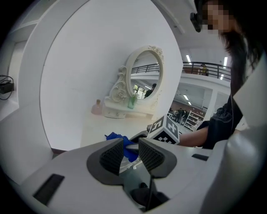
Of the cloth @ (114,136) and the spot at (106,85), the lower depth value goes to the cloth @ (114,136).
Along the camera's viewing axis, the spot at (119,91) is 53.2 cm out.
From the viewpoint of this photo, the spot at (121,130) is 36.8 cm away.
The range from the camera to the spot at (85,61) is 35.6 cm.
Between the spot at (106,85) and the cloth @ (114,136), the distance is 44.2 cm.
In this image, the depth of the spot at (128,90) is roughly 57.1 cm.
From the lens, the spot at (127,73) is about 50.8 cm away.
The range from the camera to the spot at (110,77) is 50.2 cm.
